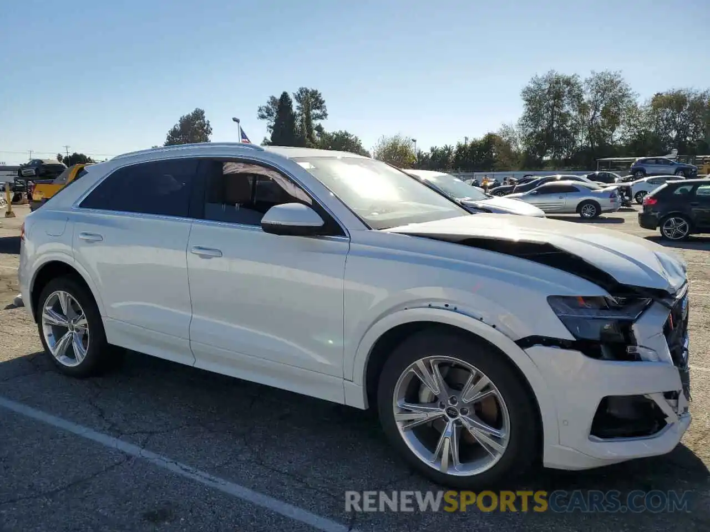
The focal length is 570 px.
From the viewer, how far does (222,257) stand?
350 centimetres

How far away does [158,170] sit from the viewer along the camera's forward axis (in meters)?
4.17

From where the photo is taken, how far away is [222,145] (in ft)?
12.8

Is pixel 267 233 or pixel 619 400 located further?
pixel 267 233

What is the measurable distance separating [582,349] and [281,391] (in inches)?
97.4

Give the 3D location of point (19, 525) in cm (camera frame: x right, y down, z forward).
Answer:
(-154, 119, 262)

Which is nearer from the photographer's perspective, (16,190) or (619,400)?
(619,400)

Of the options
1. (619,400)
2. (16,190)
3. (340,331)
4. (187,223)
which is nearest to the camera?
(619,400)

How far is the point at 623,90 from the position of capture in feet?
224

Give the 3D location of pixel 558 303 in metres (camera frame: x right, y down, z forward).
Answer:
(0.89, 0.16, 2.50)

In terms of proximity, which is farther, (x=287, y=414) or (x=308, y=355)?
(x=287, y=414)

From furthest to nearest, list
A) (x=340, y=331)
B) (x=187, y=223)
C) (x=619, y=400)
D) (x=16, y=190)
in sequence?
(x=16, y=190), (x=187, y=223), (x=340, y=331), (x=619, y=400)

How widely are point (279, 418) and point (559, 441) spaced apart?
1913 millimetres

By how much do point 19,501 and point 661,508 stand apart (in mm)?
3114

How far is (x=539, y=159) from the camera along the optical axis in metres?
72.4

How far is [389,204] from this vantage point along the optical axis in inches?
142

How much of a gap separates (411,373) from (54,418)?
251 cm

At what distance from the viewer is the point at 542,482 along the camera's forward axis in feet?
9.72

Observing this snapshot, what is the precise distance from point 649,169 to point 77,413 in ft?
158

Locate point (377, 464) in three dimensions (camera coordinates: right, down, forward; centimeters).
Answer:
(12, 110, 318)

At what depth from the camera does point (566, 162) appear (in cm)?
7156

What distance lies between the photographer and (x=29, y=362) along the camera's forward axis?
4.93 metres

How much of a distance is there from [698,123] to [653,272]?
78.8m
